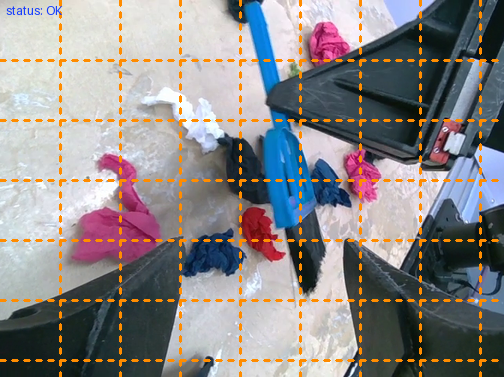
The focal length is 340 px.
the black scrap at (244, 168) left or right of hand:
left
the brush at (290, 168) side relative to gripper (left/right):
right
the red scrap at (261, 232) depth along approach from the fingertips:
0.088 metres
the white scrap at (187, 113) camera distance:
0.283 metres
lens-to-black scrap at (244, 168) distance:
0.296 metres
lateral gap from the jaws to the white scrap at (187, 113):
left: 0.070 metres
